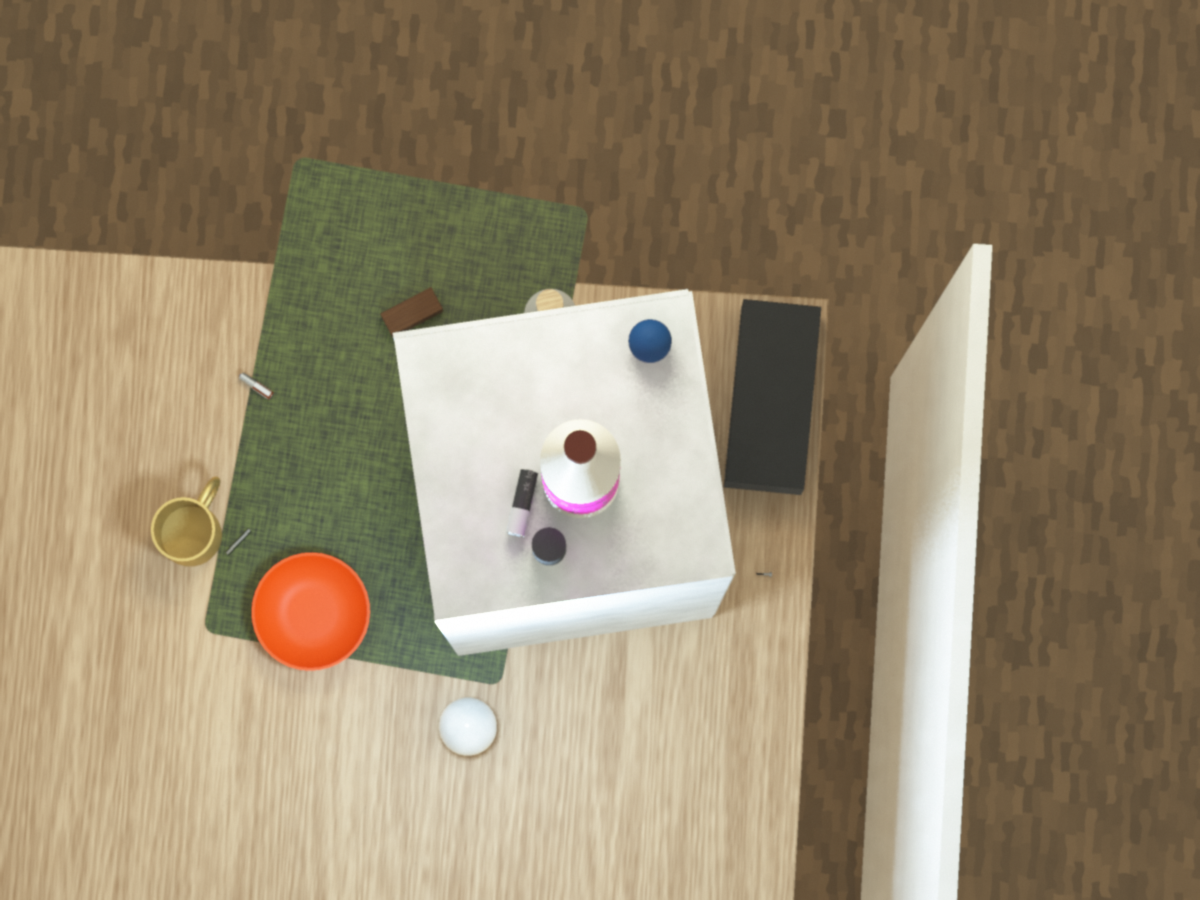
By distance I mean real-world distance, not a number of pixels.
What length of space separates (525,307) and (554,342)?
19.80 inches

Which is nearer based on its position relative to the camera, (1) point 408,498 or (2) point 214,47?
(1) point 408,498

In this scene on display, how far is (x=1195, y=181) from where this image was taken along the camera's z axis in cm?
500.3

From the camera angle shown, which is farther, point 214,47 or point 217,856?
point 214,47

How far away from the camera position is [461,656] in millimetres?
4214

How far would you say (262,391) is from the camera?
4237 millimetres

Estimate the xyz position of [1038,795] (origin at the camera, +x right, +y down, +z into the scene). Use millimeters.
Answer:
(593, 467, 4909)

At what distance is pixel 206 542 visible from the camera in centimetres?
422.4

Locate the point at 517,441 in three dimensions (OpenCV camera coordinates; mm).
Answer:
(-82, -8, 3610)

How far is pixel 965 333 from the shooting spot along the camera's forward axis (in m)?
3.913

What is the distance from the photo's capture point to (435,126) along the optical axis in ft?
16.434

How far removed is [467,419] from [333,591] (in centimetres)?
66.0

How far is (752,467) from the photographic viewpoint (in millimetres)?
4168

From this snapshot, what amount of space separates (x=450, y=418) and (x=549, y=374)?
4.25 inches

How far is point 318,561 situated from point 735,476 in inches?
19.38

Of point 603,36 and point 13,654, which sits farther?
point 603,36

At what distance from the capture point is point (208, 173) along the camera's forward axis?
16.408ft
